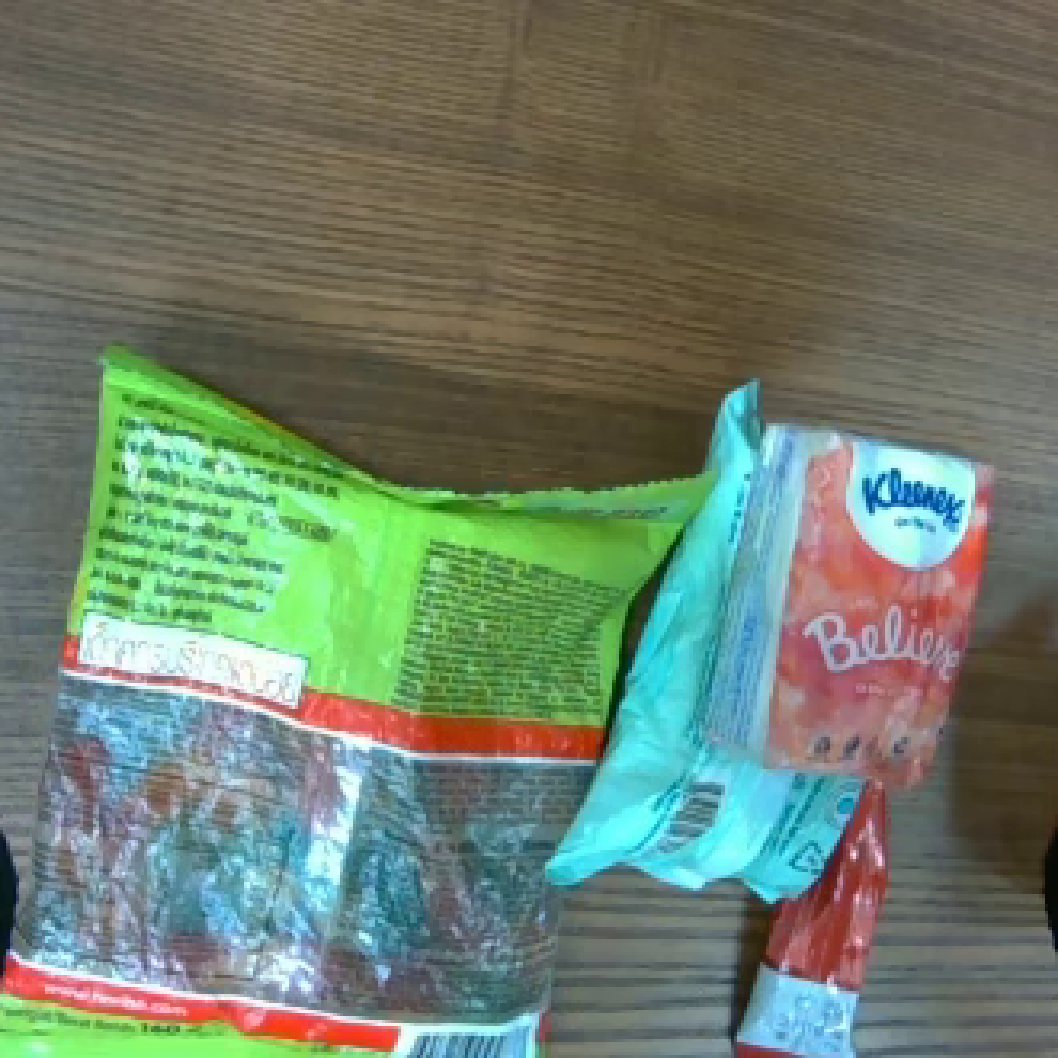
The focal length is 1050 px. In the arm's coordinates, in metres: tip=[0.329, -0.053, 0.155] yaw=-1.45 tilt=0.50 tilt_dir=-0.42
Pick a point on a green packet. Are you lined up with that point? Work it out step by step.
Green packet: at (344, 629)
Spot straight below the gripper: (362, 613)
Gap right in the image ~ -0.003 m
Gap up in the image ~ -0.004 m
Image right, in the arm's axes = (cos(yaw), sin(yaw)) = (cos(-1.45), sin(-1.45)) = (0.121, -0.993)
Image up, in the arm's axes = (-sin(yaw), cos(yaw)) = (0.993, 0.121)
Move = gap right * image right + gap up * image up = -0.003 * (0.121, -0.993) + (-0.004) * (0.993, 0.121) = (-0.004, 0.002) m
New position = tip + move = (0.329, -0.053) + (-0.004, 0.002) = (0.325, -0.051) m
Distance to move = sqrt((-0.004)**2 + 0.002**2) = 0.004 m
Lined up (within 0.02 m)? 0.004 < 0.02, so yes
